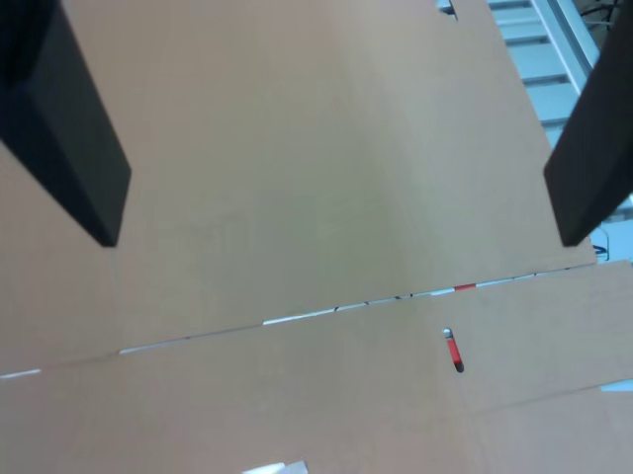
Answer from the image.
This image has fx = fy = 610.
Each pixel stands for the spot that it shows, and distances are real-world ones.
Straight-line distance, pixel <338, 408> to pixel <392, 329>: 2 inches.
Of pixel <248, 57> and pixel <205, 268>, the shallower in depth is pixel <205, 268>.
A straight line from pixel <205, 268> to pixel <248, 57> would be 7 inches long.
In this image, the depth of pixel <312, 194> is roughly 16 inches.
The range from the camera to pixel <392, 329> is 15 inches.
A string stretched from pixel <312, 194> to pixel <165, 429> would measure 7 inches.
